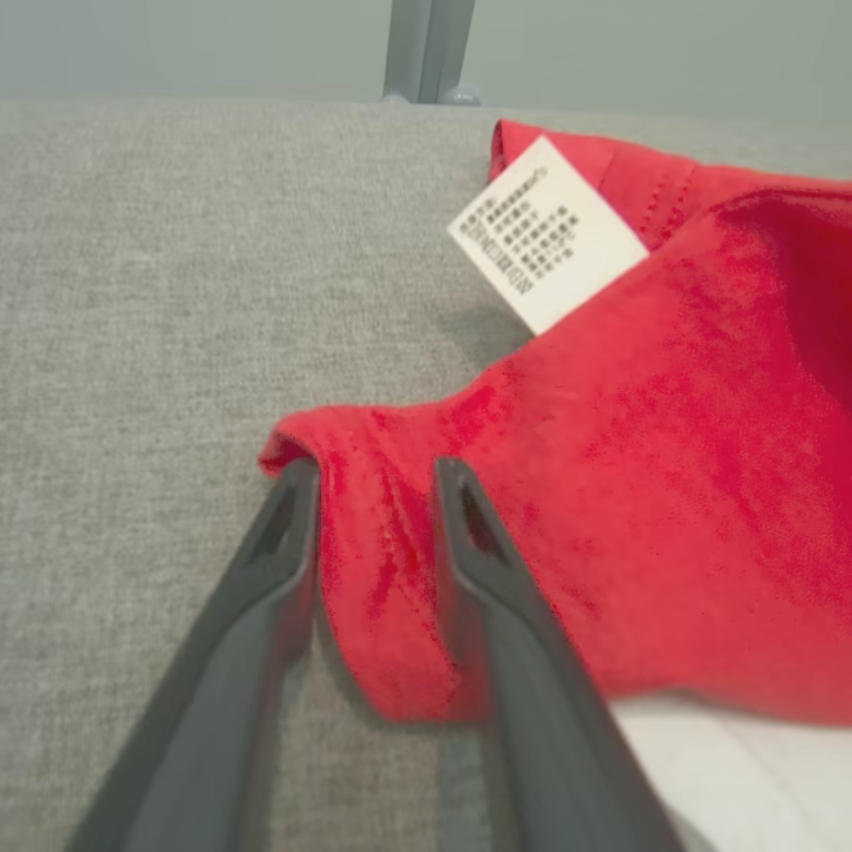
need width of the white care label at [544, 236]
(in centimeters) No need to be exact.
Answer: 3cm
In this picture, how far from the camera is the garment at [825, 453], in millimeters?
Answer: 110mm
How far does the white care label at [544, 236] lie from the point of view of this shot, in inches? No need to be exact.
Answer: 5in
